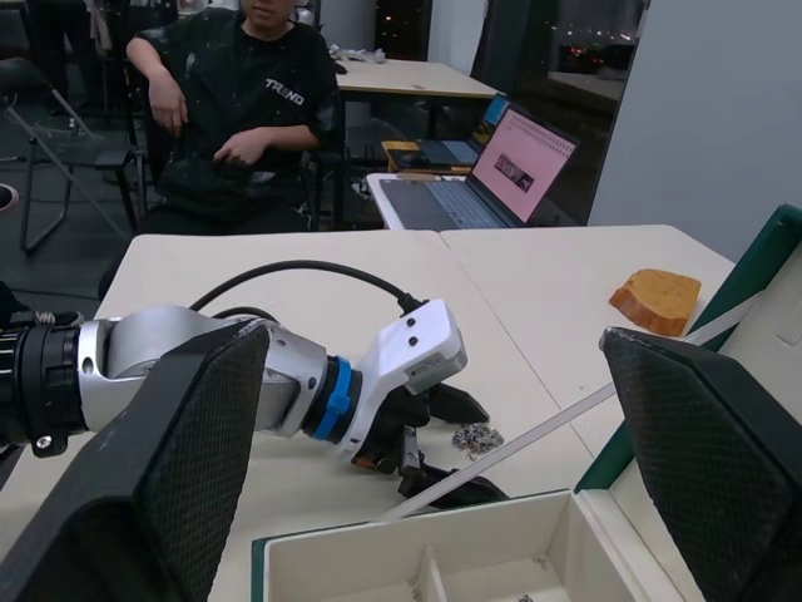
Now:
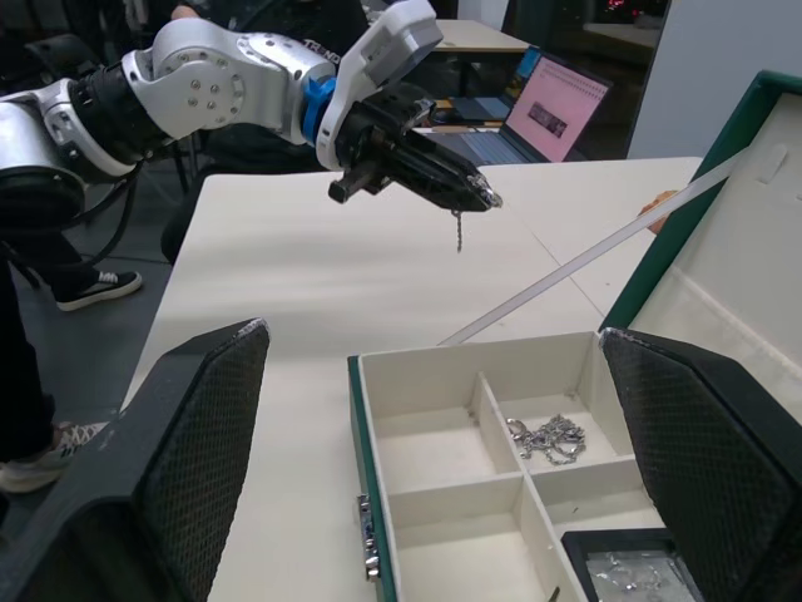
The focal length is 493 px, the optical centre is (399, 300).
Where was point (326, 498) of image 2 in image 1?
out of view
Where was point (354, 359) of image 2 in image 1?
[260, 545]
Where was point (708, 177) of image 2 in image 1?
[717, 323]
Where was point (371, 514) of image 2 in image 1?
out of view
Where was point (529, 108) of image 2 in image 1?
[496, 159]
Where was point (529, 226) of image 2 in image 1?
[494, 309]
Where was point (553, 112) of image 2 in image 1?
[520, 165]
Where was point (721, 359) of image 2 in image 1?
on the gripper
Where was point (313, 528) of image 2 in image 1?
out of view
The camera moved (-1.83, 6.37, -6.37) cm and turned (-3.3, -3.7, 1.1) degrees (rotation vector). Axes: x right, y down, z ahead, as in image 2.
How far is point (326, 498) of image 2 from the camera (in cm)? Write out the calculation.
Same point in image 1: out of view, so can't triangulate
Depth by eye: about 28.3 cm
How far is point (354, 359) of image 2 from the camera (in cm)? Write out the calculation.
Same point in image 1: (260, 545)
Lens distortion: small
With the camera's turn undone = (260, 545) rotated by (3.3, 3.7, -1.1) degrees = (301, 509)
Shift in y = 509 - 359 = 150 px
Pixels from centre = 509 - 300 = 209 px
Depth = (focal length * move down - pixels from centre * move ahead) / shift = (493 * 6.37 - 209 * (-6.37)) / 150 = (3140.41 - (-1331.33)) / 150 = 4471.74 / 150 = 29.8 cm
